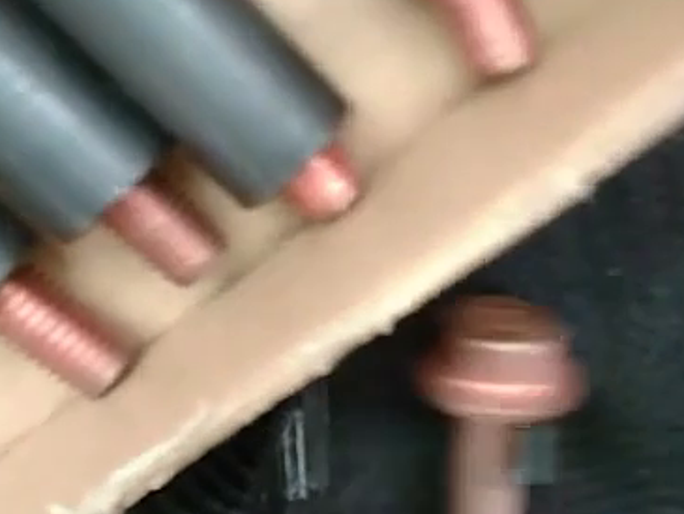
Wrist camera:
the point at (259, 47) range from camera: 101 millimetres
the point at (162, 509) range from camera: 98 millimetres
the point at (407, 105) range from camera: 118 millimetres
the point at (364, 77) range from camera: 117 millimetres
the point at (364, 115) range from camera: 119 millimetres
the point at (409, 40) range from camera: 116 millimetres
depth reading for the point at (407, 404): 141 millimetres
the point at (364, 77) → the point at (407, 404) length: 55 millimetres
